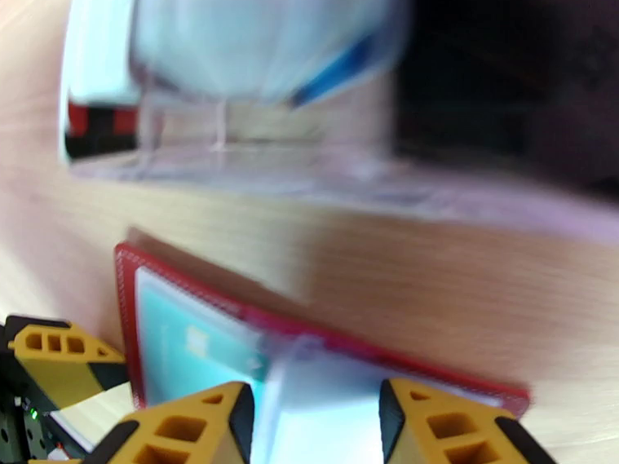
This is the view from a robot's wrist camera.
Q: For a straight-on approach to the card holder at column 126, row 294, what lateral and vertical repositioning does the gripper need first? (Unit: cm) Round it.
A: left 8 centimeters / up 0 centimeters
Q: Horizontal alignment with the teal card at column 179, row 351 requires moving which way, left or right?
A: left
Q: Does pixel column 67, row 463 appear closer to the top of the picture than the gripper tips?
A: no
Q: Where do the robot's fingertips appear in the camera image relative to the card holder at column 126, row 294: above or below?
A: below
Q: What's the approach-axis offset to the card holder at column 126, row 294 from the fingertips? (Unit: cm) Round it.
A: 4 centimeters
